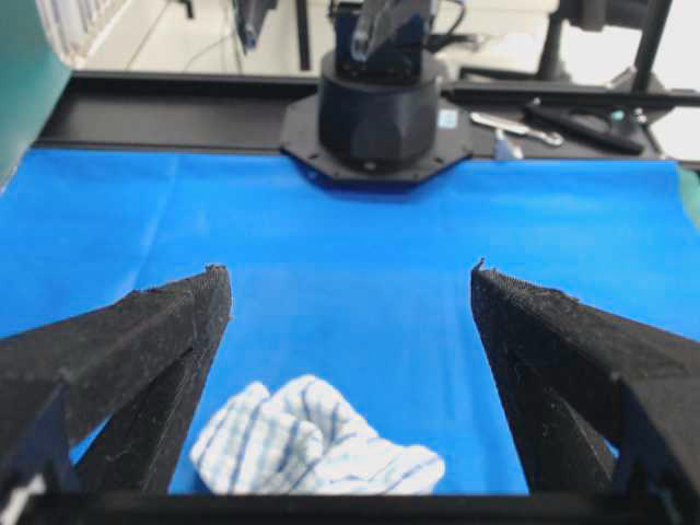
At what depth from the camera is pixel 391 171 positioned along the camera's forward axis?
70.0cm

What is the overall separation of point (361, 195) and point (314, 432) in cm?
32.2

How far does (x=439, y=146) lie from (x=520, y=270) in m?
0.192

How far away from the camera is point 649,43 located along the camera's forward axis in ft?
2.683

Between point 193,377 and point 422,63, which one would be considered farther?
point 422,63

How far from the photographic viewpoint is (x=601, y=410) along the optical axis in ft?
0.310

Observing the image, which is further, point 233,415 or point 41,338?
point 233,415

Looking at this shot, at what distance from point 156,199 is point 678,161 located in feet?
1.801

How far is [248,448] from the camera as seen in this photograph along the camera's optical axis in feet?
1.414

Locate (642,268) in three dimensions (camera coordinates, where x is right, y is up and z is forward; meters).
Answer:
(0.268, -0.009, 0.610)

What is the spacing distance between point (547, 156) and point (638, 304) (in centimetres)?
24.2

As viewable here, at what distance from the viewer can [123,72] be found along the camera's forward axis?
2.959ft

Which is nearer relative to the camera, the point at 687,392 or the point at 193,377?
the point at 687,392

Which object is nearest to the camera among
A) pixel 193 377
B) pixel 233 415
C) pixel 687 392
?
pixel 687 392

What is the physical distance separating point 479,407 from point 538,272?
165 mm

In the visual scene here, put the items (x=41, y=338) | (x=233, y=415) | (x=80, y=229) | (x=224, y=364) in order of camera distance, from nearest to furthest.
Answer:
1. (x=41, y=338)
2. (x=233, y=415)
3. (x=224, y=364)
4. (x=80, y=229)

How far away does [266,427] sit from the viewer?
0.435 metres

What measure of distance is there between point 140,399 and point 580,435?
0.276 feet

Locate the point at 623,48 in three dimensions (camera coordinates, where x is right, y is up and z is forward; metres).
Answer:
(1.014, 0.741, 2.455)

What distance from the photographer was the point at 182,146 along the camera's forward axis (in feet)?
2.541

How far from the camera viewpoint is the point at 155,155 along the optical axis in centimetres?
73.9

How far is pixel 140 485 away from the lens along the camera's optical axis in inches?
4.84

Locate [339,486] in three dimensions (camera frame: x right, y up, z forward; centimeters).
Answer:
(0.1, -13.0, 39.6)
